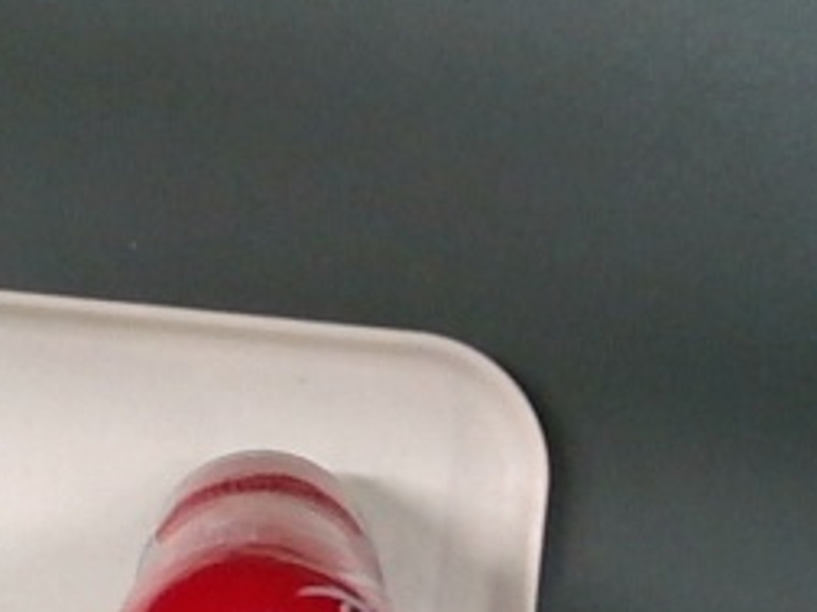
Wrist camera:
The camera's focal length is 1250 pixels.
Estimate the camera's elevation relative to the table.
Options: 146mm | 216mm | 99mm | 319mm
319mm

